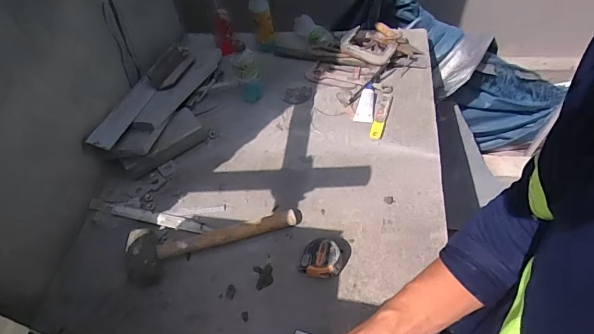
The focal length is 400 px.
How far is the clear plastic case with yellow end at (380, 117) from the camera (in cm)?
95.3
